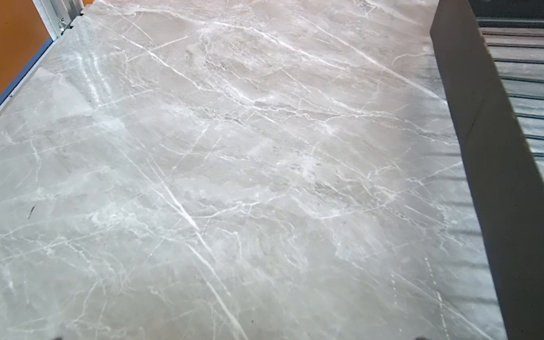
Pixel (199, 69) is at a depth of 30.3 cm.
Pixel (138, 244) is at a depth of 19.7 cm.
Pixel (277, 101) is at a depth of 27.4 cm.
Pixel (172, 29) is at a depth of 34.8 cm.
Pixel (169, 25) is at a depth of 35.4 cm.
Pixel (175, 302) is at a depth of 17.7 cm.
